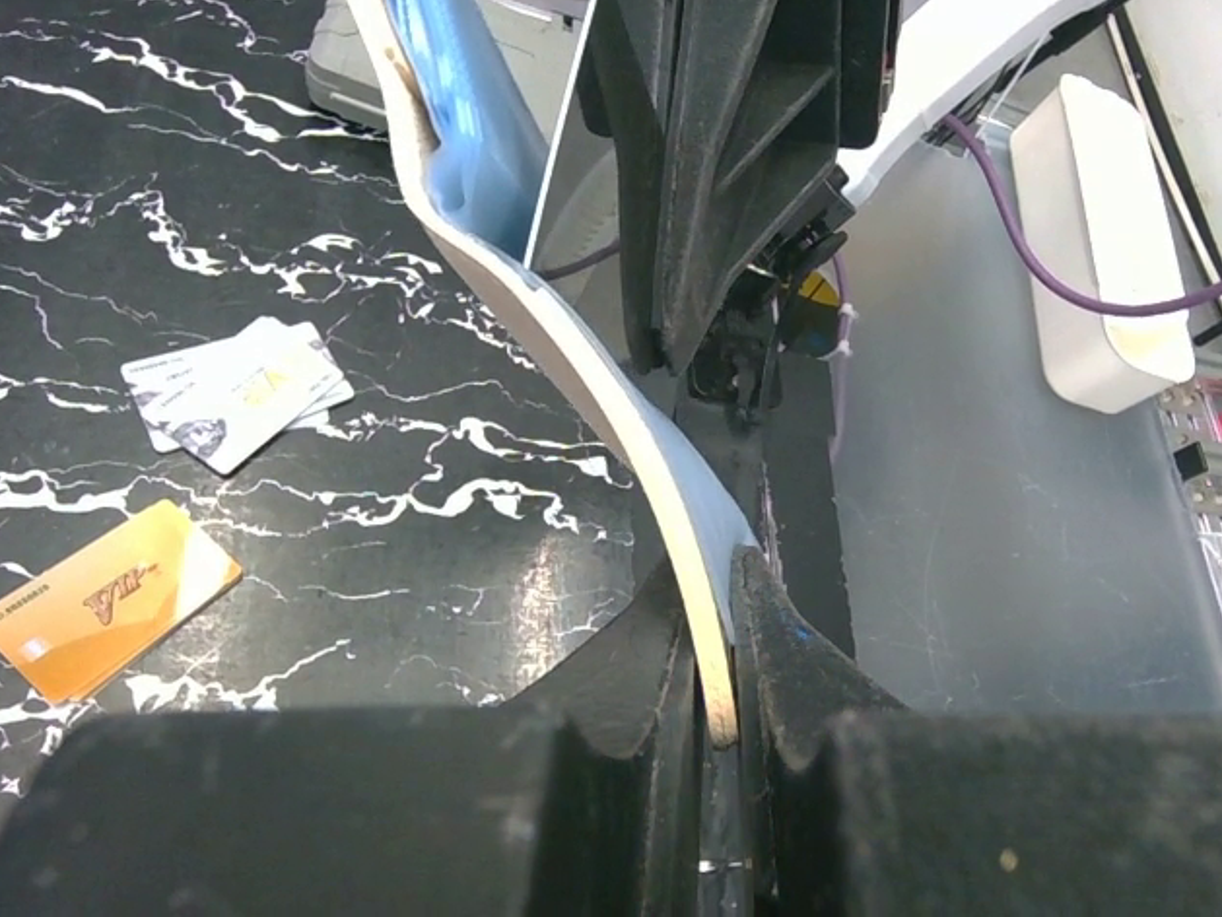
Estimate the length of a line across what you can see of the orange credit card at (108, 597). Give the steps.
Actual size ≈ 5.7 cm
Opposite edges: (75, 554), (147, 648)
Size in pixels = √((147 − 75)² + (648 − 554)²) = 118 px
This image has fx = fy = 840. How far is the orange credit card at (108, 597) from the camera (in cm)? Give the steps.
Depth = focal length × actual size ÷ size in pixels = 840 × 5.7 ÷ 118 = 40.6 cm
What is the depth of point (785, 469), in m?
0.594
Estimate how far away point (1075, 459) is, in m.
0.729
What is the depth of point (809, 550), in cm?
57.5
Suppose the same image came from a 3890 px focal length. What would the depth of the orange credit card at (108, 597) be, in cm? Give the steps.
Depth = focal length × actual size ÷ size in pixels = 3890 × 5.7 ÷ 118 = 187.9 cm
